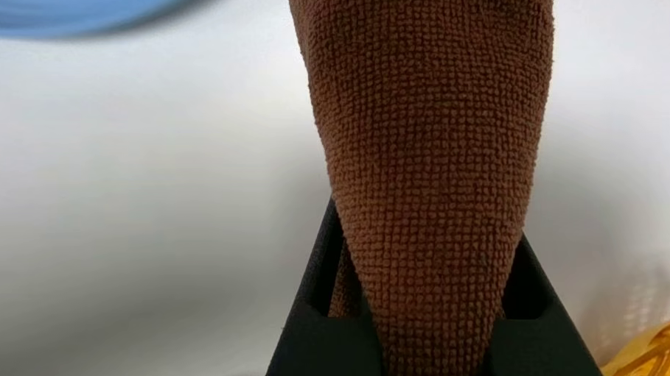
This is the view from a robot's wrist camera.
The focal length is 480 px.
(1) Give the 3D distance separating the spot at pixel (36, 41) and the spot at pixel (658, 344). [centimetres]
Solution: 29.6 cm
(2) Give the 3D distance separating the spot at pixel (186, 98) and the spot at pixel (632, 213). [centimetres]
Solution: 23.9 cm
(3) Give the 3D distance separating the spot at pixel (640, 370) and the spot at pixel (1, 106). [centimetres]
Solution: 29.5 cm
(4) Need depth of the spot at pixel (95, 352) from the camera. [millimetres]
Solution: 199 mm
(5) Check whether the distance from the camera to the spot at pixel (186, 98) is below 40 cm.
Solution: Yes
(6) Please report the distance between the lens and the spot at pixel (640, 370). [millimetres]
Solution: 205 mm
